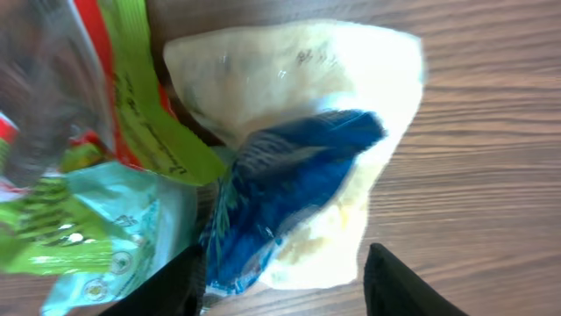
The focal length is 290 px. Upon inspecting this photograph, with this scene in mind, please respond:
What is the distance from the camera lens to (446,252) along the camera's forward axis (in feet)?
0.819

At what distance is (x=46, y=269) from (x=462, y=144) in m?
0.265

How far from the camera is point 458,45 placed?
0.176 metres

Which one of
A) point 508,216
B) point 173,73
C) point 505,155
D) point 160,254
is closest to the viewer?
point 173,73

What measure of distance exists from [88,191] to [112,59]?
0.065 metres

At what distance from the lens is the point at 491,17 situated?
0.171m

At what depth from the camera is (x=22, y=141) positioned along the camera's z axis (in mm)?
107

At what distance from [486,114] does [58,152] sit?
24.7 centimetres

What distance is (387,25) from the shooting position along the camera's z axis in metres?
0.168

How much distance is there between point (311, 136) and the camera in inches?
3.89

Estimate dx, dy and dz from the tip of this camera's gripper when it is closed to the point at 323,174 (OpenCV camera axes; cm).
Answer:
(1.4, -2.9, -0.5)

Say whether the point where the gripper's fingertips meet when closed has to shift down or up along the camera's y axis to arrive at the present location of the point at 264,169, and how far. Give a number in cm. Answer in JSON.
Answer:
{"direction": "up", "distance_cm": 3.0}

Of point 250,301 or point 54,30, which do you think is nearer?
point 54,30

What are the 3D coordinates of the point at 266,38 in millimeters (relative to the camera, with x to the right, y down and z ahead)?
(-7, -53, 125)

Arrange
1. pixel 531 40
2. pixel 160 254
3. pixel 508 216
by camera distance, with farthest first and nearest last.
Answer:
pixel 508 216
pixel 531 40
pixel 160 254

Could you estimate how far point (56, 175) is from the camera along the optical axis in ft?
0.408

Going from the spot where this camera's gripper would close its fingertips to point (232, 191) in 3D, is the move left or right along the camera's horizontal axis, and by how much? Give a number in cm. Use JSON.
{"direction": "left", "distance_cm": 1.7}

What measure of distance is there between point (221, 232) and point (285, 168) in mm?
39

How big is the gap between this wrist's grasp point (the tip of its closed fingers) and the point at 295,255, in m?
0.079

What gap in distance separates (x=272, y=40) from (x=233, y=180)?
0.211 feet

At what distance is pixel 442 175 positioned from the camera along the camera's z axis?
0.215 metres

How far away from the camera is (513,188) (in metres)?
0.226

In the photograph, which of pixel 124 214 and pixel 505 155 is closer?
pixel 124 214

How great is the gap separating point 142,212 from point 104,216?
1.7 cm

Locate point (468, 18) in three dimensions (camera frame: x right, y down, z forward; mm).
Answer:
(113, -84, 170)

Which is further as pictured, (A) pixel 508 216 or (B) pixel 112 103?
(A) pixel 508 216

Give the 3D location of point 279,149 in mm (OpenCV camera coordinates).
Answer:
(-1, -3, 101)
